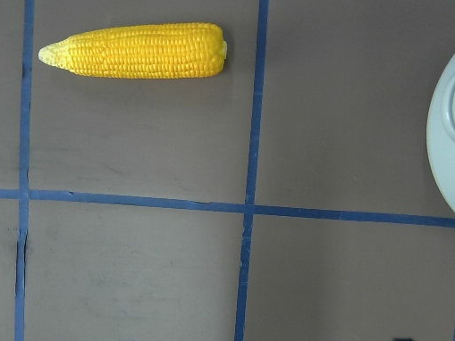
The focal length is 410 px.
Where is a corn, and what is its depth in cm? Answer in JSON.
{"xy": [138, 51], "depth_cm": 38.3}
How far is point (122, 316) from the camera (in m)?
0.452
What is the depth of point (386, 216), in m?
0.441
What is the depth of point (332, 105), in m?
0.431
